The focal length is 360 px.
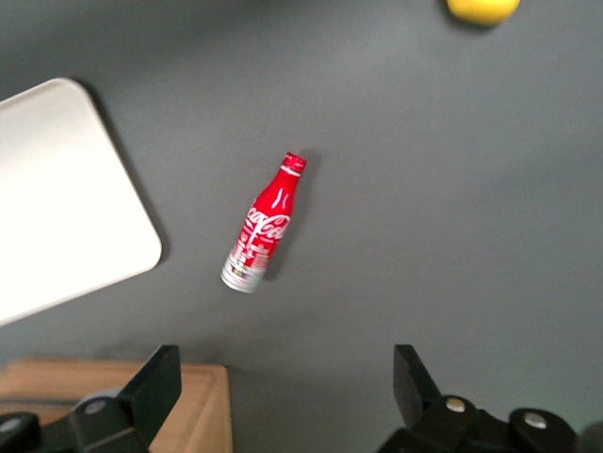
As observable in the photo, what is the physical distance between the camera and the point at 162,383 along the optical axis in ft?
0.405

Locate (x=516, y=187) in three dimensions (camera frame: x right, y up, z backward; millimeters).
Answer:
(273, 51, -466)

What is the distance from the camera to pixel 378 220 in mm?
486

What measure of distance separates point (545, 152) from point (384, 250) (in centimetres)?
23.5

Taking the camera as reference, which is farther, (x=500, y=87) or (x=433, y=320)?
(x=433, y=320)

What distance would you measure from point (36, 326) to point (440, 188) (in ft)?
2.032

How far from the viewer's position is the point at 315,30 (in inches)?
17.01

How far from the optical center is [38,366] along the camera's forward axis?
54.6cm

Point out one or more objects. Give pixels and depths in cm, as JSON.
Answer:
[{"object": "bottle", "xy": [260, 226], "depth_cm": 44.2}]

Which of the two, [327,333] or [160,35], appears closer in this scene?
[160,35]

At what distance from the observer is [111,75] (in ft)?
1.495

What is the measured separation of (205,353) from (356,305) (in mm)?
237

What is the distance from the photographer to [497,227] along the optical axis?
0.480 metres

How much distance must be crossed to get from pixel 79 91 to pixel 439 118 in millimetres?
456

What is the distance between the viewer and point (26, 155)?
48.1cm

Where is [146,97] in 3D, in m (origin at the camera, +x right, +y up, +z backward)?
(-0.203, 0.165, -0.461)

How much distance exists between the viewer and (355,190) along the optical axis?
1.570 feet
